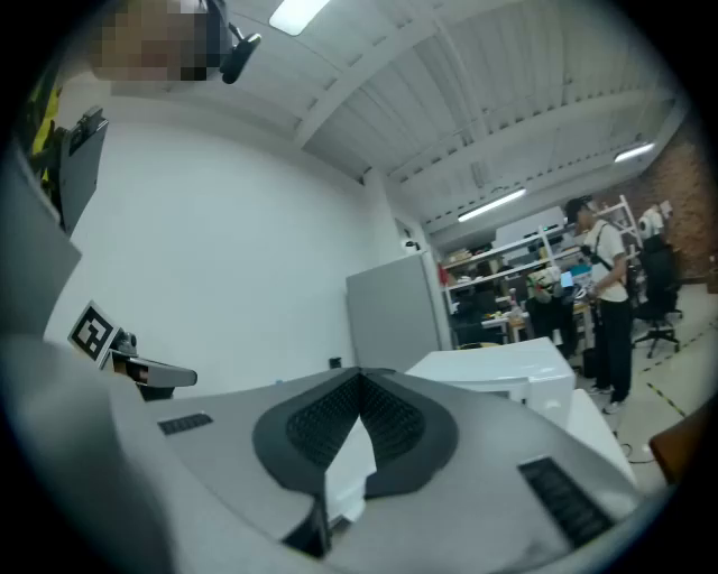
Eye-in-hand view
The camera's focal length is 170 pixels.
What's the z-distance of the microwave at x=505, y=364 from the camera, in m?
0.346 metres, roughly.
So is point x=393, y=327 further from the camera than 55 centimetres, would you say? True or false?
True
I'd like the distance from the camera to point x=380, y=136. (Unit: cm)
Around 146.1 centimetres.
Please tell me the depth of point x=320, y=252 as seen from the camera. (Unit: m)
1.160 metres or so.
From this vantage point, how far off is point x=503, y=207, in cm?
Close to 278.9 centimetres.
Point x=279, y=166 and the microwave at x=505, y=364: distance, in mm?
It's about 1659 millimetres.
